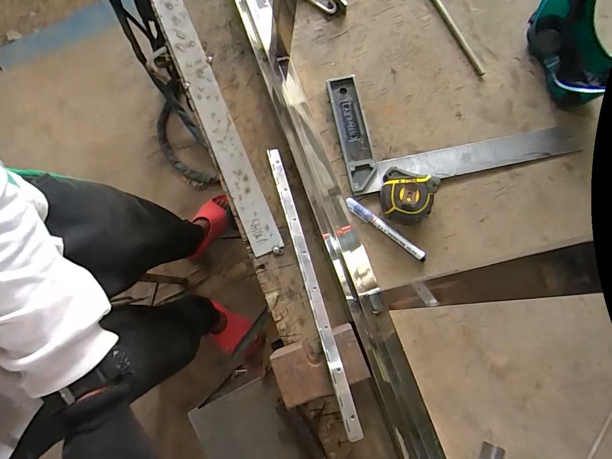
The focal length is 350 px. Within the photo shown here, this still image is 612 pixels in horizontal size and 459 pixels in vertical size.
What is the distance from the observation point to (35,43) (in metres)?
1.495

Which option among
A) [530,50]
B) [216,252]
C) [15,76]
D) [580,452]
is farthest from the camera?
[15,76]

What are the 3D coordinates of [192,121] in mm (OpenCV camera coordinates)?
(-429, -407, 1323)

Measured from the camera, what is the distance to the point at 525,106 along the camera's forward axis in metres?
0.542

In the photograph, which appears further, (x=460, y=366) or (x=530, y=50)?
(x=530, y=50)

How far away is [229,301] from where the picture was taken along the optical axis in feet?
4.029

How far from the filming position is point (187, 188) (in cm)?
131.8

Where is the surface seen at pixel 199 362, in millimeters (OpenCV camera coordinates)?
(-369, 462, 1215)

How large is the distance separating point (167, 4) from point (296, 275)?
1.649 ft

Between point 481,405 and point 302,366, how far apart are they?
24.9 centimetres

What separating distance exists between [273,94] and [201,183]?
845 millimetres

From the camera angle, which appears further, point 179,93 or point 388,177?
point 179,93

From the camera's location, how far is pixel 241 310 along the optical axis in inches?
48.25

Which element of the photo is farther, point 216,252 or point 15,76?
point 15,76

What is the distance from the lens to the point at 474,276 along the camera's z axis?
49.3cm

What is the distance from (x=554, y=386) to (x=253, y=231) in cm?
45.8

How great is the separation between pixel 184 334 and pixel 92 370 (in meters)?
0.483

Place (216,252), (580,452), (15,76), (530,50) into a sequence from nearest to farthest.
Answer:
(580,452)
(530,50)
(216,252)
(15,76)

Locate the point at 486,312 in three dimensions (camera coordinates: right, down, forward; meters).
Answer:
(0.249, 0.115, 0.484)

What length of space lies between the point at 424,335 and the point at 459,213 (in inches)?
7.16

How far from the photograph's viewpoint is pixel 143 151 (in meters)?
1.347

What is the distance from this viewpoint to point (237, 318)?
1224 mm

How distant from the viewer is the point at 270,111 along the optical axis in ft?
1.802
